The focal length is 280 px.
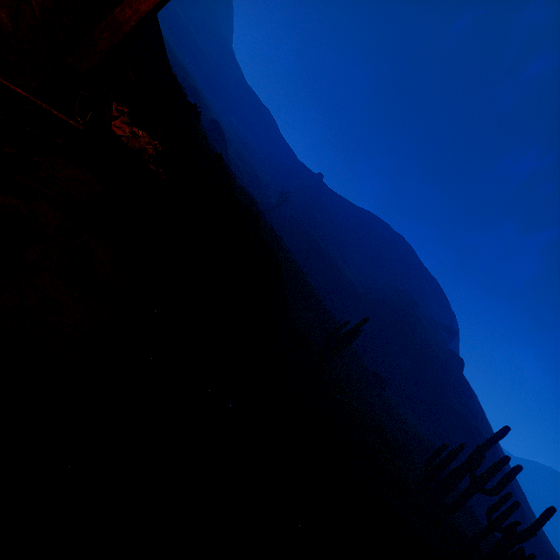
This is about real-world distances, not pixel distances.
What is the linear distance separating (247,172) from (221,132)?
16.5m

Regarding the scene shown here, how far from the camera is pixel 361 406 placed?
63.8 feet

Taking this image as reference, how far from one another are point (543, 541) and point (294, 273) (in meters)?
54.6

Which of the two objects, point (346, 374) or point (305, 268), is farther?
point (305, 268)

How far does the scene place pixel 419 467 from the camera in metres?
21.4

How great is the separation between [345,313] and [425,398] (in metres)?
17.4

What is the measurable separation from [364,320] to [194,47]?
95809 millimetres

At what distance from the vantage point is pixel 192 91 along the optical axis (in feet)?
160

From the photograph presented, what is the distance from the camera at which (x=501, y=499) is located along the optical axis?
1186cm

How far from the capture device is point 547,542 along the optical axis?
4516 centimetres

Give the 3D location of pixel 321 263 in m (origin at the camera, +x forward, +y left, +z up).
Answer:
(54.88, -8.15, 3.17)

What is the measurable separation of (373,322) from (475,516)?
3184 centimetres

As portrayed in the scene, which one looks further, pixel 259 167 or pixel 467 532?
pixel 259 167

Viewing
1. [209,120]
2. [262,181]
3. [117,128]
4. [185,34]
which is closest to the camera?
[117,128]

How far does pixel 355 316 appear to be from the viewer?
50.8 m

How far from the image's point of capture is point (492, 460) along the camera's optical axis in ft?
133

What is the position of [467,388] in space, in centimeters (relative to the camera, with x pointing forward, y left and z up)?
(5275, -3536, -2036)

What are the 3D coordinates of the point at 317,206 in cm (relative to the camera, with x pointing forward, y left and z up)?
(7594, -1009, 1981)

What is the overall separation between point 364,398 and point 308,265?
29.6 meters

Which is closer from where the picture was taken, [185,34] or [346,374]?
[346,374]

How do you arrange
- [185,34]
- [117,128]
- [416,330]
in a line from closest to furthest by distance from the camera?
[117,128], [416,330], [185,34]

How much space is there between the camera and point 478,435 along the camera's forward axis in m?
41.5

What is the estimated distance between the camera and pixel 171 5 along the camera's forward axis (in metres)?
74.2
